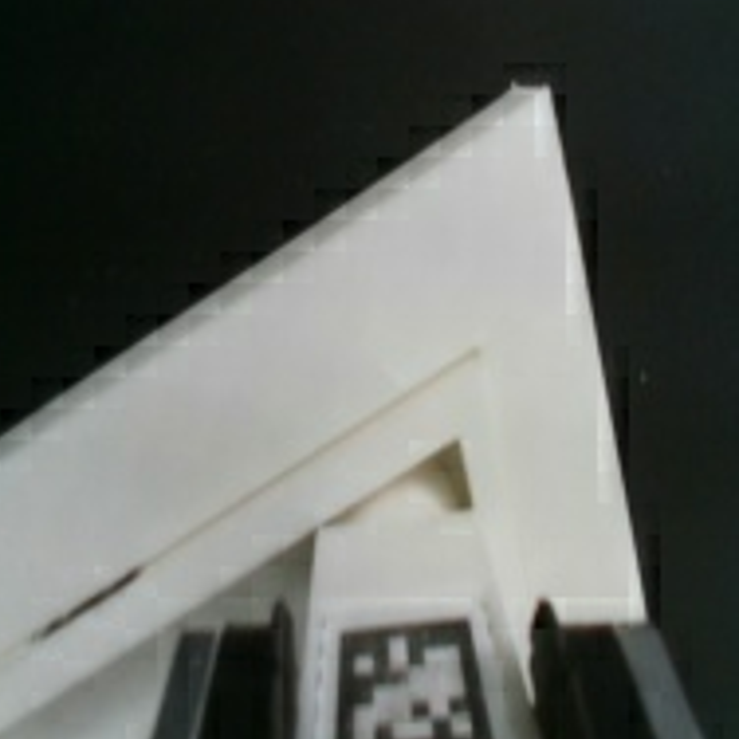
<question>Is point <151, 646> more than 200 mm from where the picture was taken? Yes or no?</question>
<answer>No.</answer>
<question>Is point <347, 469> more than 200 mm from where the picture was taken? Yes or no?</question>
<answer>No.</answer>
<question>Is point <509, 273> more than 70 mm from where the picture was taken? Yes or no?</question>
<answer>Yes.</answer>
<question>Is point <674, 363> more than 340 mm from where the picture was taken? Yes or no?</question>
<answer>No.</answer>
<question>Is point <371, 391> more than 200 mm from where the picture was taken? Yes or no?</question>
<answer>No.</answer>
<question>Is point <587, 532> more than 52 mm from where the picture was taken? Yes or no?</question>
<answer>Yes.</answer>
